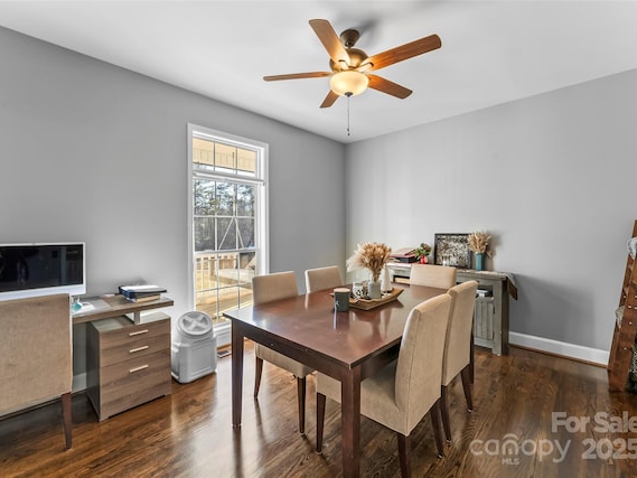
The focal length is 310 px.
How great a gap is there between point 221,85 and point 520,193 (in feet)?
10.9

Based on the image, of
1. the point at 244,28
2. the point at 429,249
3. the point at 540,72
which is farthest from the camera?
the point at 429,249

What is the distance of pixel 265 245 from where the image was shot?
3816mm

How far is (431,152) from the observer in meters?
4.07

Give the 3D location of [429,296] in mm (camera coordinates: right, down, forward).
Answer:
(878, 455, 2477)

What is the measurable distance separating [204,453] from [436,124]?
415 centimetres

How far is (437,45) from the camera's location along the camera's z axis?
5.70 feet

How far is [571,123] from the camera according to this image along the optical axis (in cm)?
312

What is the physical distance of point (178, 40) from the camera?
2.24 meters

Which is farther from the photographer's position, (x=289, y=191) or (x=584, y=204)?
(x=289, y=191)

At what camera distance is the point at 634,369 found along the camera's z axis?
2.47 metres

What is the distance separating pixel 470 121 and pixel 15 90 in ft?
14.2

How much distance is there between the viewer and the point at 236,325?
6.15 feet

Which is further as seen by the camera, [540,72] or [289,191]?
[289,191]

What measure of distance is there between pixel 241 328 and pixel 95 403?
4.26 ft

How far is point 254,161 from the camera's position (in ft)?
12.4

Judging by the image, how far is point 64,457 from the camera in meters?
1.74

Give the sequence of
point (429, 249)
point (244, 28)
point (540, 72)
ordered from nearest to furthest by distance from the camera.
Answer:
point (244, 28), point (540, 72), point (429, 249)

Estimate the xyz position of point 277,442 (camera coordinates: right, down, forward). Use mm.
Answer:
(-258, 1255, 1885)

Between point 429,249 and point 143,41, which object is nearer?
point 143,41

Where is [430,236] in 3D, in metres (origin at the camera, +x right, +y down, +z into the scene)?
(1.47, -0.03, 4.10)

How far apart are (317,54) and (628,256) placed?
321cm

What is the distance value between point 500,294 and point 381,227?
1.86 meters
